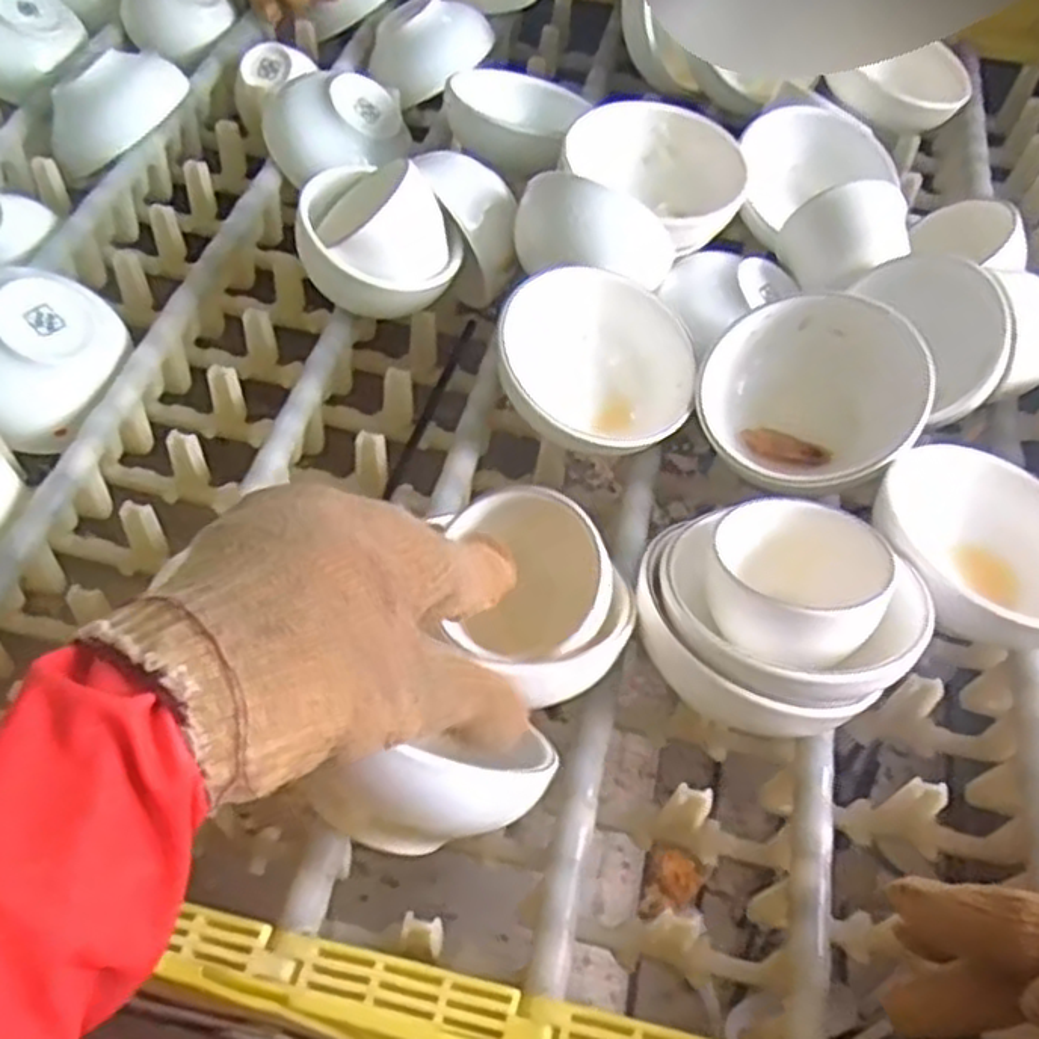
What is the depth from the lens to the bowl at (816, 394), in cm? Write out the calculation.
Edges: (695, 394), (936, 394)
Real size across the view ≈ 13.0 cm
Apparent size = 936 - 695 = 241 px
Focal length ≈ 950 px
Distance from the camera = focal length * real size / apparent size = 950 * 13.0 / 241 = 51.2 cm
